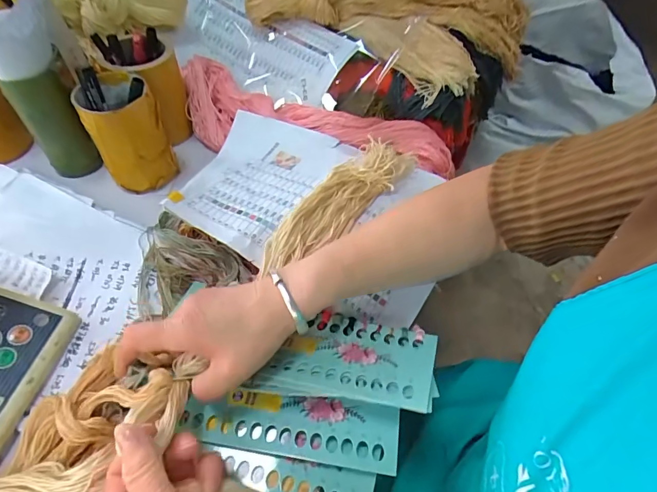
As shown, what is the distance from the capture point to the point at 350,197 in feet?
1.48

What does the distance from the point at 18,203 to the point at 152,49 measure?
10.25 inches

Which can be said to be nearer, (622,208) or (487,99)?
(622,208)

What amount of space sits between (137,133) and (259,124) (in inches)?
5.87

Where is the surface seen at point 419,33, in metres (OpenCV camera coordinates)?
(0.138, -0.321, 0.613)

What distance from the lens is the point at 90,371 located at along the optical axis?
356 mm

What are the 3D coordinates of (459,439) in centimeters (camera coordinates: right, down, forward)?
(14.0, 20.7, 43.2)

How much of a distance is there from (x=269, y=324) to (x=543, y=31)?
1.10 meters

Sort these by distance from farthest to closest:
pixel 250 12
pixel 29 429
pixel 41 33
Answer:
pixel 250 12, pixel 41 33, pixel 29 429

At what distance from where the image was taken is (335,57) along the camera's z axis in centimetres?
58.0

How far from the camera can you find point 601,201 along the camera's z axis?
0.902ft

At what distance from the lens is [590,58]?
1104mm

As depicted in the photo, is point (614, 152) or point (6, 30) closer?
point (614, 152)

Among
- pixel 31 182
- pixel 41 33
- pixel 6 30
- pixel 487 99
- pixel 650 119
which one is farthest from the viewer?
pixel 487 99

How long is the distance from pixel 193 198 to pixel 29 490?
280mm

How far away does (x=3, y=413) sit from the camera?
338 mm

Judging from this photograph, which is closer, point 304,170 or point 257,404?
point 257,404

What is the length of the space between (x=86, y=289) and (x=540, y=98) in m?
1.08

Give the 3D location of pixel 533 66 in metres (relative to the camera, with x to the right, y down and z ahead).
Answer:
(0.500, -0.437, 0.987)

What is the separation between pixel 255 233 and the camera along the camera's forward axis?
1.357 feet

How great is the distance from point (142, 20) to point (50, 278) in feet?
1.31

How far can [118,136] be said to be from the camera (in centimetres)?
45.5

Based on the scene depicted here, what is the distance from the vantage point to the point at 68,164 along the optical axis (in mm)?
523
